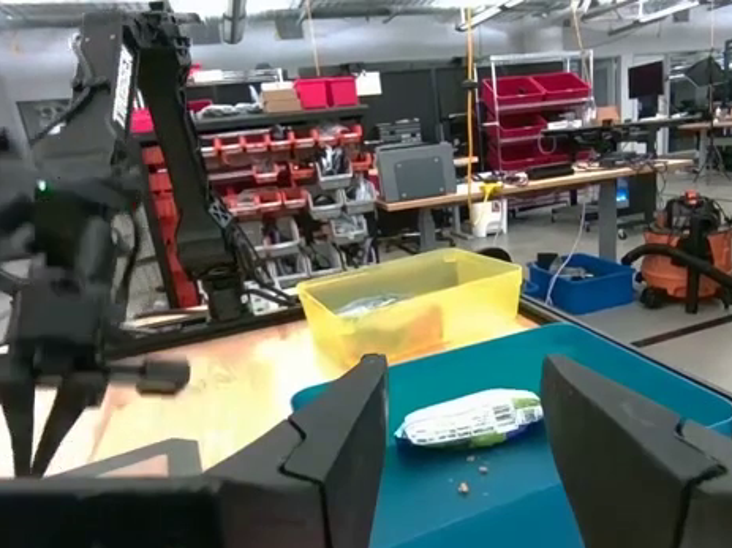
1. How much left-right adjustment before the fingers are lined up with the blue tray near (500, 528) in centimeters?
3.4 cm to the right
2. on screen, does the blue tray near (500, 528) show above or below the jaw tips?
below
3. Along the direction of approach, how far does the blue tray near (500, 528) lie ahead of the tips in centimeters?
approximately 11.1 cm
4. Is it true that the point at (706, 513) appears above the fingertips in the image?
no
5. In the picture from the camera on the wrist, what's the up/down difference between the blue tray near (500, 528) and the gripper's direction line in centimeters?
15.8 cm down
